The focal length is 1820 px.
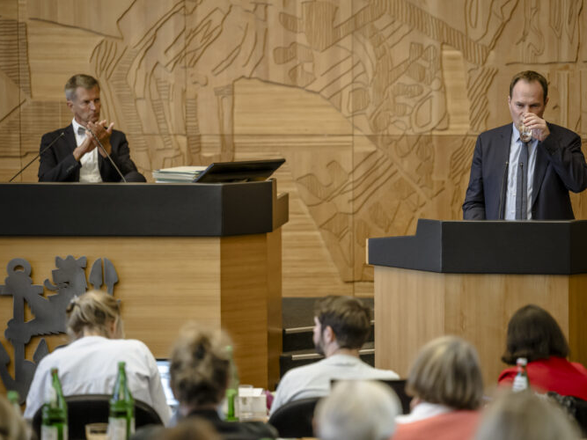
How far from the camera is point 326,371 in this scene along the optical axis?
639cm

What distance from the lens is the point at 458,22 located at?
1521 cm

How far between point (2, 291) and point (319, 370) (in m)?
3.06

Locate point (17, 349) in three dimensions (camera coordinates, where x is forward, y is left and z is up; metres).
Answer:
(9.05, 1.38, -0.65)

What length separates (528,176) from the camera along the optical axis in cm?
948

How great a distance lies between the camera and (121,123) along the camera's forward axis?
1492 centimetres

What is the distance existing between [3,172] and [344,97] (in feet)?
9.45

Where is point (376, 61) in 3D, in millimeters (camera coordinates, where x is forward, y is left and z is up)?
(15123, -688, 1322)

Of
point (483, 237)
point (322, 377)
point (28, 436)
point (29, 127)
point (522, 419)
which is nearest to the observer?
point (522, 419)

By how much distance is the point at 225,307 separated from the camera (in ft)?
30.0

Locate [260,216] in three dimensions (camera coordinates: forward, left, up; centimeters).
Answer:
(943, 17, 2)

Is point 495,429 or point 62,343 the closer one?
point 495,429

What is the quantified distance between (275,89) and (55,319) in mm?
6302

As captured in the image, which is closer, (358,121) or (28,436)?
(28,436)

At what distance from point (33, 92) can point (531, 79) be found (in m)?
6.46

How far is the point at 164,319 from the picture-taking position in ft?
30.0

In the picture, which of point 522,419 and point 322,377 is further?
point 322,377

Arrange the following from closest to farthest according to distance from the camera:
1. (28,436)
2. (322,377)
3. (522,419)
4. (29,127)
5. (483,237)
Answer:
1. (522,419)
2. (28,436)
3. (322,377)
4. (483,237)
5. (29,127)

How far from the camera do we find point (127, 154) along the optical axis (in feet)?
35.4

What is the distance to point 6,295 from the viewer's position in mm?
9035

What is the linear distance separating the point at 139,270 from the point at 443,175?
657 centimetres

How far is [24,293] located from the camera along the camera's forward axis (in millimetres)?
8996

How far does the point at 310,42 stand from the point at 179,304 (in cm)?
623
